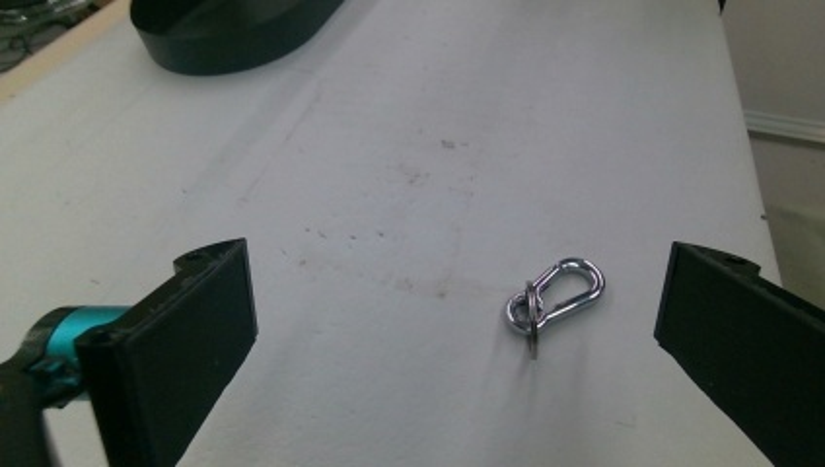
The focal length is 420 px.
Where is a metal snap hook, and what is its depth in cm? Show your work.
Position in the image: (528, 318)
Edge pixels: (534, 281), (568, 316)
Span in pixels = sqrt((568 - 534)^2 + (316 - 281)^2) = 49 px
Actual span ≈ 2.1 cm
Depth = focal length * actual span / span in pixels = 420 * 2.1 / 49 = 18.0 cm
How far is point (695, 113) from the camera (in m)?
0.25
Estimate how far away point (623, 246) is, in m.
0.20
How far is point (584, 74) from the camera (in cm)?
28.1
